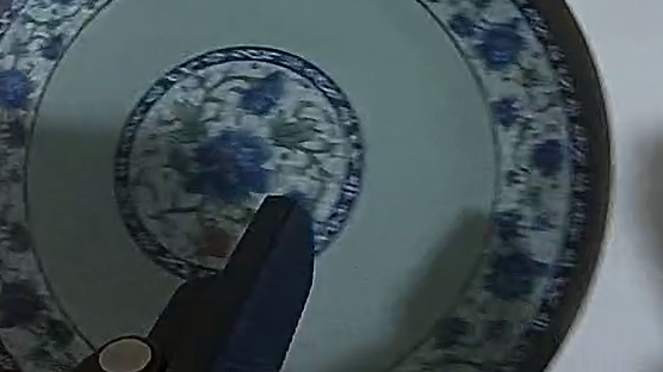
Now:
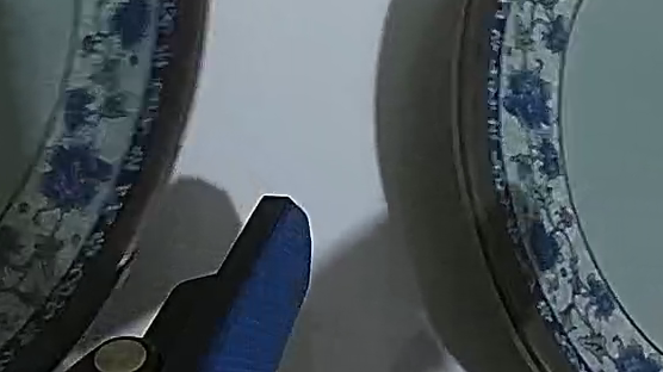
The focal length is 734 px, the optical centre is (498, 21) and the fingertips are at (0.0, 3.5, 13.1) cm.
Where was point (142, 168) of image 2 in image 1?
[576, 265]
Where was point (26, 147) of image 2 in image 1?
[467, 256]
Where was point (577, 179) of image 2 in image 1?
out of view
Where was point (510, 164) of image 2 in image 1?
out of view
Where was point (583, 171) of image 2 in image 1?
out of view
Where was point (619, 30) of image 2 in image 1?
out of view
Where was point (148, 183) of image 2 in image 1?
[584, 275]
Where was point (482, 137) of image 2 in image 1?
out of view
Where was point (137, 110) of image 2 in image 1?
[564, 223]
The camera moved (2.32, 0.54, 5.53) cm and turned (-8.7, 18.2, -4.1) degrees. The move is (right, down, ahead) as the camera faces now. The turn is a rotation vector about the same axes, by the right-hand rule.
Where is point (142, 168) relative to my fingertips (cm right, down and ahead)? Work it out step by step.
In image 1: (576, 265)
Lens distortion: too large to triangulate
Depth ≈ 11.6 cm
Right of the camera ≈ -6.2 cm
Down from the camera ≈ 2.6 cm
Offset = (right, down, depth) - fingertips = (-6.2, 2.6, 11.6) - (0.0, 3.5, 13.1) = (-6.2, -0.9, -1.5) cm
Would closing now pinch that exact spot? no
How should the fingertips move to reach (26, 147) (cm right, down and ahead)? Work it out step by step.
In image 1: (467, 256)
Lens distortion: too large to triangulate
Depth ≈ 12.1 cm
Right of the camera ≈ -9.2 cm
Down from the camera ≈ 2.5 cm
Offset = (right, down, depth) - fingertips = (-9.2, 2.5, 12.1) - (0.0, 3.5, 13.1) = (-9.2, -1.0, -1.0) cm
Would closing now pinch that exact spot? no
